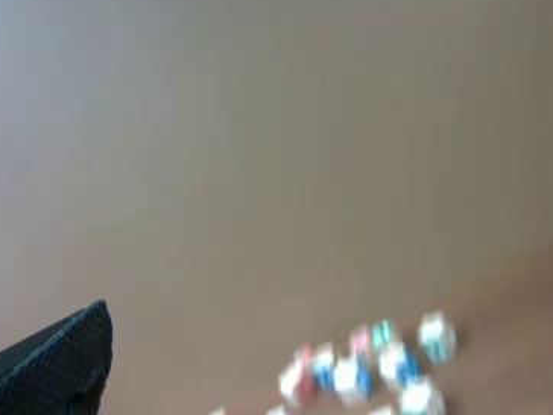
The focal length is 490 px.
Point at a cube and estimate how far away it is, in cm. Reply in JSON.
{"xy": [423, 403], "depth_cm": 46.9}
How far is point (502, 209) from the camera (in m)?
0.640
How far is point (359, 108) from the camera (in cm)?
63.2
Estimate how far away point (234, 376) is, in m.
0.764
